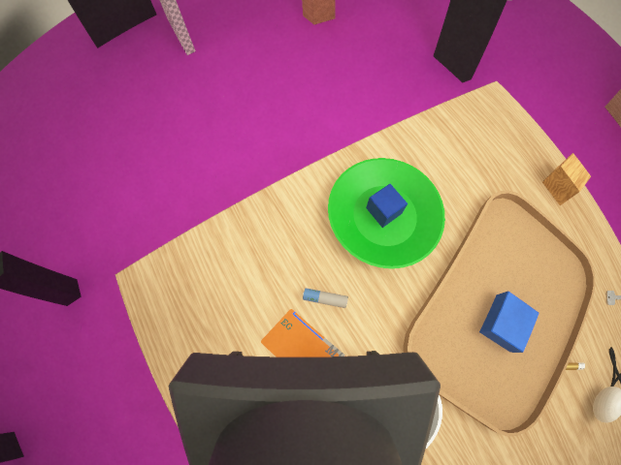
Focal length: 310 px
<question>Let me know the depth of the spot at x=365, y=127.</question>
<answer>141.0 centimetres</answer>
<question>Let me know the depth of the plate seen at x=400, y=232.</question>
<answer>37.1 centimetres</answer>
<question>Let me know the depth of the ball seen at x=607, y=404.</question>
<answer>23.4 centimetres</answer>
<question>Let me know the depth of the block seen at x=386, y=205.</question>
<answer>34.8 centimetres</answer>
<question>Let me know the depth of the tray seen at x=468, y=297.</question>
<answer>34.0 centimetres</answer>
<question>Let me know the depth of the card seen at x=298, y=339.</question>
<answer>33.7 centimetres</answer>
